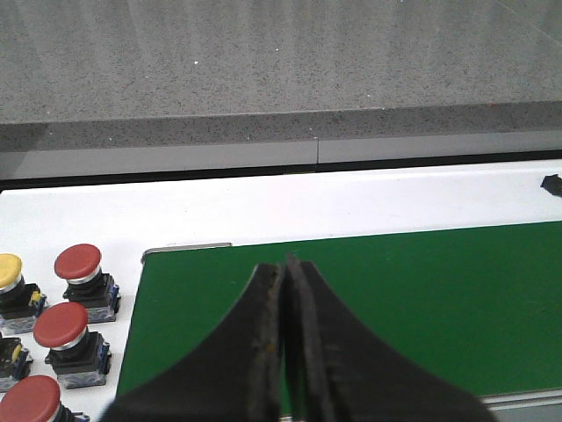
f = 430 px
In this image, the depth of the point at column 111, row 179 is roughly 570 millimetres.
The point at column 279, row 350 has a depth from the camera of 97 millimetres.
Comparing the point at column 39, row 81 with the point at column 416, row 260, the nearer to the camera is the point at column 416, row 260.
The camera is separated from the point at column 90, row 177 by 567 millimetres.
By my estimate, the point at column 31, row 173 is 558 millimetres from the camera.
The distance between the lens and the point at column 192, row 210 is 521 millimetres.
